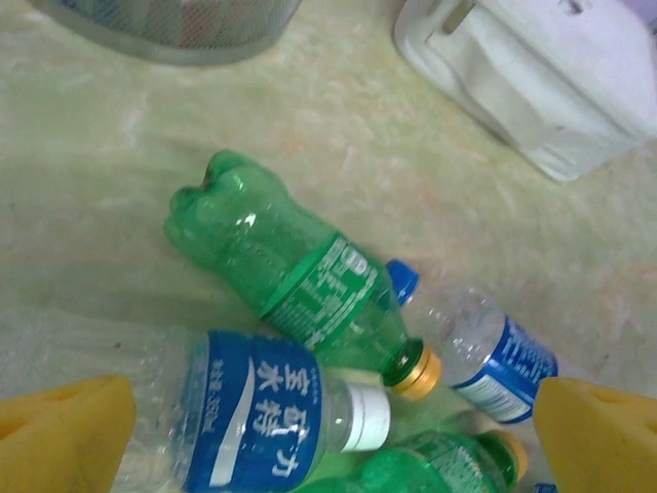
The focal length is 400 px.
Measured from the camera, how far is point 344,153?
0.992 ft

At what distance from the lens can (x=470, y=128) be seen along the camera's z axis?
389 millimetres

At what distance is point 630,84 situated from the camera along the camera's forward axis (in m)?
0.357

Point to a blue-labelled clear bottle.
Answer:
(252, 416)

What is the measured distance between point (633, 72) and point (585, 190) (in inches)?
4.84

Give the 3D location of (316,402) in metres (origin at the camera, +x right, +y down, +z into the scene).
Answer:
(-0.005, 0.061, 0.158)

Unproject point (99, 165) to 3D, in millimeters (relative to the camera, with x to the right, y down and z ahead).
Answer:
(-125, -44, 218)

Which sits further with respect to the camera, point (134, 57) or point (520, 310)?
point (520, 310)

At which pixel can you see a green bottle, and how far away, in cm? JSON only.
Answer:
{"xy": [298, 272], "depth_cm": 18.3}

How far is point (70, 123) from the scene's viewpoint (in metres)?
0.219

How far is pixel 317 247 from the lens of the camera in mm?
188

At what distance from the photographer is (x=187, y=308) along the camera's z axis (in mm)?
211

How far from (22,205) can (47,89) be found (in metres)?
0.072

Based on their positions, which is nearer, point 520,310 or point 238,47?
point 238,47

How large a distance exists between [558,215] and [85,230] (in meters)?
0.407

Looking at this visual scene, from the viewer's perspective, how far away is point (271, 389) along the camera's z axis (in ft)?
0.496

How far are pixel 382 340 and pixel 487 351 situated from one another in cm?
6.6

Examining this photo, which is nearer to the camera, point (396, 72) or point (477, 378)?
point (477, 378)

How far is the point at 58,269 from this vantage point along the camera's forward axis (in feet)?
0.625
